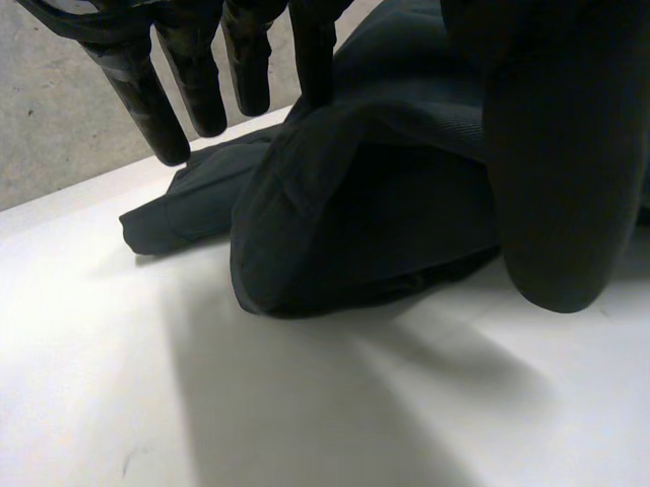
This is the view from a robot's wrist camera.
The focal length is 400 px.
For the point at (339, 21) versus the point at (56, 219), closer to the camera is the point at (56, 219).
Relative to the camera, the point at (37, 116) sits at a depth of 49.6 cm.
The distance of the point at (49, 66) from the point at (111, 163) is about 13.1 cm.
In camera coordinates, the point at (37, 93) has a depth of 48.8 cm.
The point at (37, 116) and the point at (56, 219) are 17.2 cm apart.
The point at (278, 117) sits 58.0 cm from the camera.
